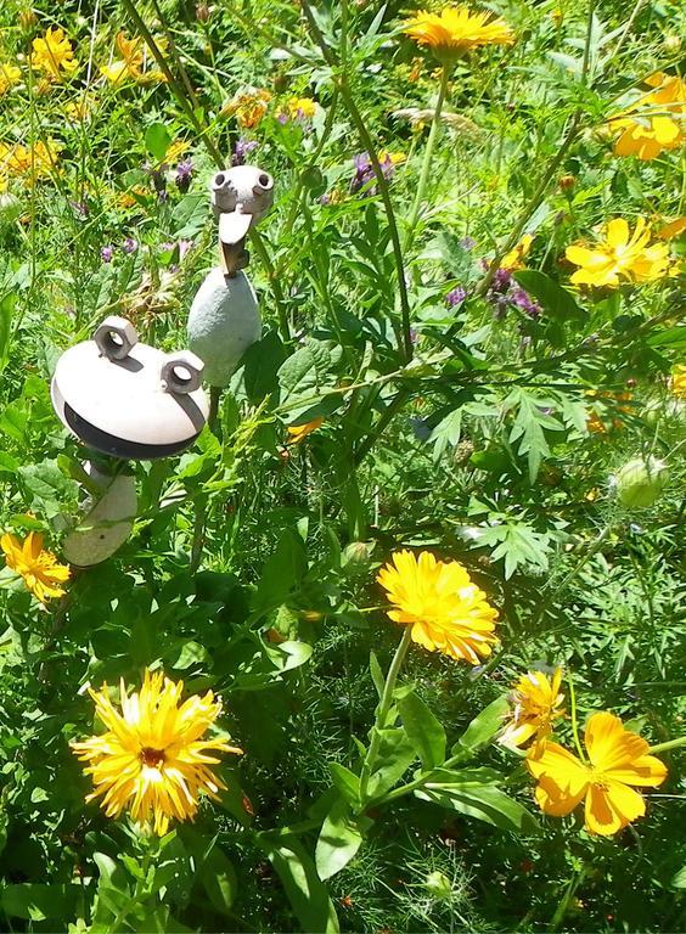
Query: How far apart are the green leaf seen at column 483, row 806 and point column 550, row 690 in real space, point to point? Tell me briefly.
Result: ~2.8 inches
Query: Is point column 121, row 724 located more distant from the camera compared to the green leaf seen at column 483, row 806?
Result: no
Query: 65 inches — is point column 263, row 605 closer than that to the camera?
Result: yes
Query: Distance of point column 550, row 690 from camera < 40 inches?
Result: yes
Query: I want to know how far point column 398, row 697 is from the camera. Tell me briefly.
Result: Close to 27.3 inches.
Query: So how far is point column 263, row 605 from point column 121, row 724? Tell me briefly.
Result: About 5.6 inches.
